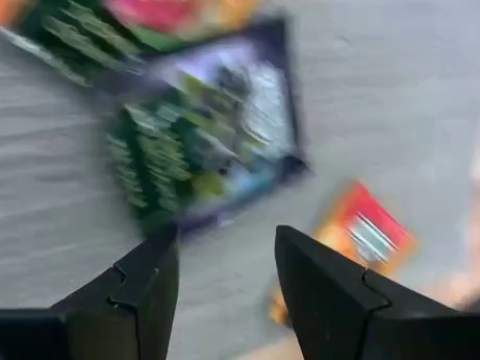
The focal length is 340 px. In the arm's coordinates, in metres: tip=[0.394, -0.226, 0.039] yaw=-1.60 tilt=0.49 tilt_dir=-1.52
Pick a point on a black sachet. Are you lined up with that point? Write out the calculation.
Black sachet: at (202, 139)
Spot straight below the gripper: (197, 214)
Error right in the picture ≈ 0.003 m
Error up in the picture ≈ 0.029 m
Picture right, in the arm's axes = (cos(yaw), sin(yaw)) = (cos(-1.60), sin(-1.60)) = (-0.029, -1.000)
Picture up, in the arm's axes = (-sin(yaw), cos(yaw)) = (1.000, -0.029)
Move = error right × picture right + error up × picture up = 0.003 × (-0.029, -1.000) + 0.029 × (1.000, -0.029) = (0.029, -0.004) m
New position = tip + move = (0.394, -0.226) + (0.029, -0.004) = (0.423, -0.230) m
Length of the move = √(0.029² + (-0.004)²) = 0.029 m
Lined up (within 0.02 m)? 0.029 ≥ 0.02, so no
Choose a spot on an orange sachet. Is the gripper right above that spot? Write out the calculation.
Orange sachet: at (362, 238)
Spot straight below the gripper: (197, 214)
Error right in the picture ≈ 0.097 m
Error up in the picture ≈ -0.031 m
Picture right, in the arm's axes = (cos(yaw), sin(yaw)) = (cos(-1.60), sin(-1.60)) = (-0.029, -1.000)
Picture up, in the arm's axes = (-sin(yaw), cos(yaw)) = (1.000, -0.029)
Move = error right × picture right + error up × picture up = 0.097 × (-0.029, -1.000) + (-0.031) × (1.000, -0.029) = (-0.034, -0.096) m
New position = tip + move = (0.394, -0.226) + (-0.034, -0.096) = (0.360, -0.322) m
Length of the move = √((-0.034)² + (-0.096)²) = 0.102 m
Lined up (within 0.02 m)? 0.102 ≥ 0.02, so no
